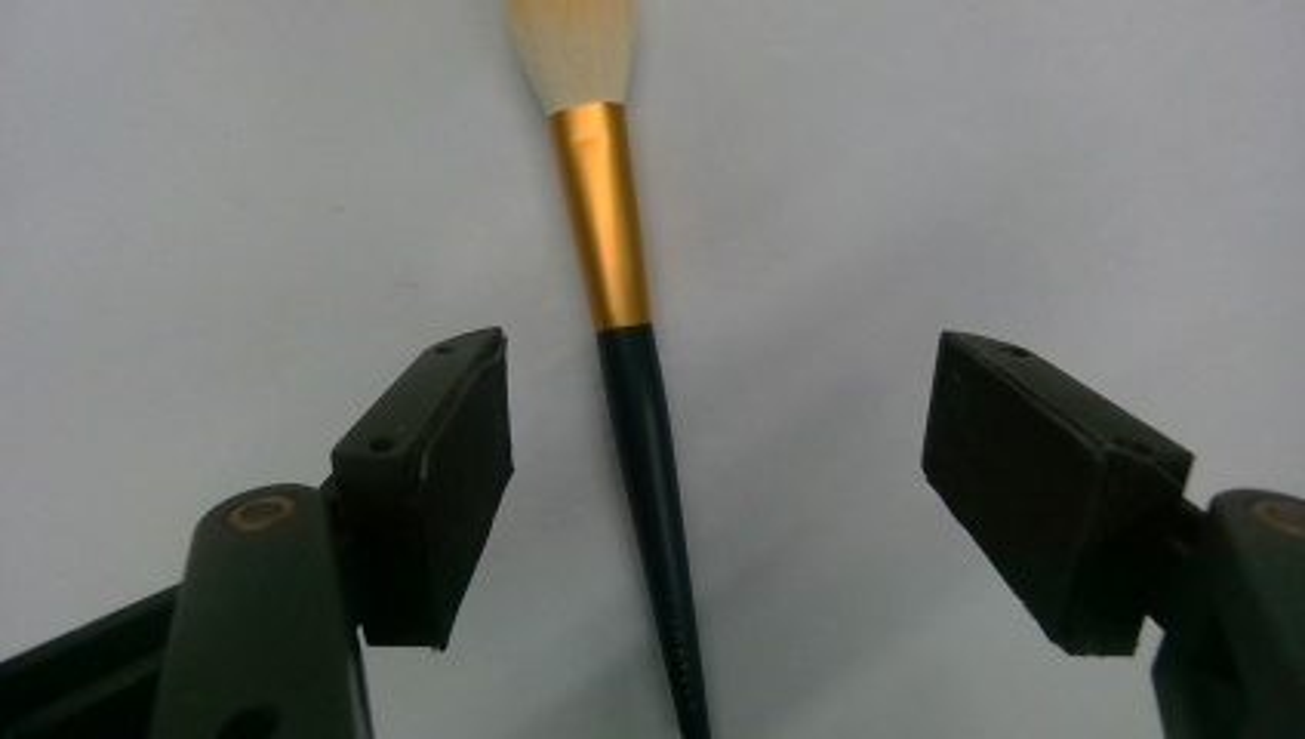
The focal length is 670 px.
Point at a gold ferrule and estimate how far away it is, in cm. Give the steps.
Pixel: (592, 137)
Edges: (585, 107), (620, 329)
Size in the image = sqrt((620 - 585)^2 + (329 - 107)^2) = 225 px
Physical size: about 4.7 cm
Distance = focal length * physical size / size in the image = 670 * 4.7 / 225 = 14.0 cm
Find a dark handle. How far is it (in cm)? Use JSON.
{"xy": [626, 346], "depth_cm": 14.5}
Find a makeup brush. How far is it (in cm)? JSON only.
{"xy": [574, 35], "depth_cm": 13.8}
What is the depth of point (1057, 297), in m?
0.165
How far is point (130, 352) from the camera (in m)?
0.146
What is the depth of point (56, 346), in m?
0.145
